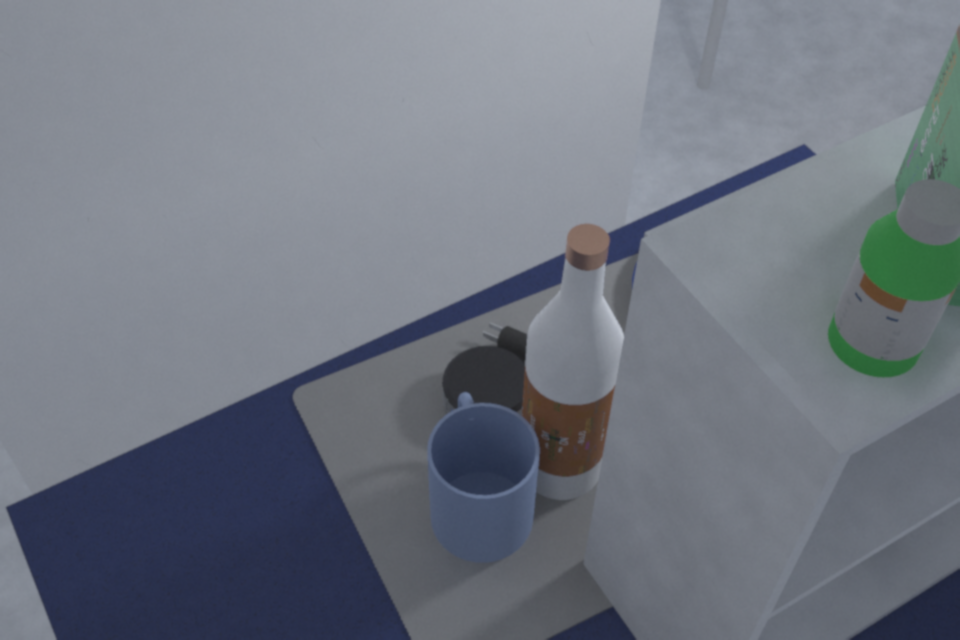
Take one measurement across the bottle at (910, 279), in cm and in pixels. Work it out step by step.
Actual size ≈ 4.7 cm
Edge pixels: (856, 258), (950, 296)
Size in pixels = √((950 - 856)² + (296 - 258)²) = 101 px
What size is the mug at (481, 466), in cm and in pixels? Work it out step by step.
Actual size ≈ 13.8 cm
Edge pixels: (472, 561), (488, 403)
Size in pixels = √((488 - 472)² + (561 - 403)²) = 159 px
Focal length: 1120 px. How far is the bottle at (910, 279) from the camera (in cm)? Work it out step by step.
Depth = focal length × actual size / size in pixels = 1120 × 4.7 / 101 = 52.1 cm
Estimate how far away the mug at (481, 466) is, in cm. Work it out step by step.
Depth = focal length × actual size / size in pixels = 1120 × 13.8 / 159 = 97.2 cm
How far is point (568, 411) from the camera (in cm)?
89.3
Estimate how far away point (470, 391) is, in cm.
103.2
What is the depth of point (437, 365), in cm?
109.4
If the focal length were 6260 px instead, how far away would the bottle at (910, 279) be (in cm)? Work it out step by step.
Depth = focal length × actual size / size in pixels = 6260 × 4.7 / 101 = 291.3 cm
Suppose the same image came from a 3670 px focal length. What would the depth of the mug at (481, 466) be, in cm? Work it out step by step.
Depth = focal length × actual size / size in pixels = 3670 × 13.8 / 159 = 318.5 cm
